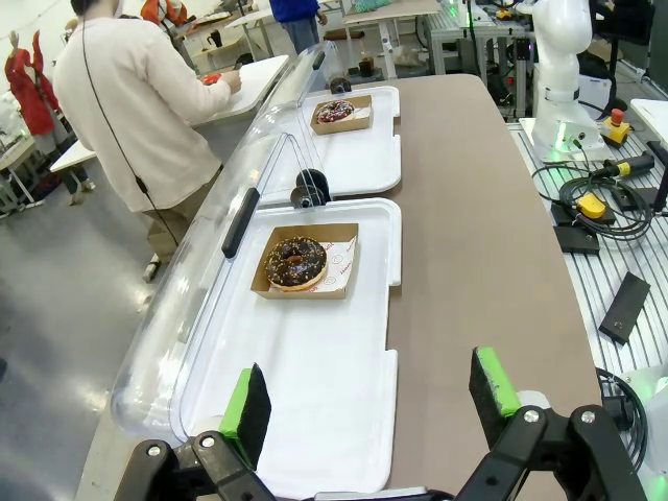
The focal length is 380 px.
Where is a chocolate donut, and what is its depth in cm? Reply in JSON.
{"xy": [295, 261], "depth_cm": 55.0}
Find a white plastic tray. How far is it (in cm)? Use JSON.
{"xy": [360, 161], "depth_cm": 73.5}
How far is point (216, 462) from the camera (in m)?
0.080
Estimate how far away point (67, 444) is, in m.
1.356
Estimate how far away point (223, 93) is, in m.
0.955
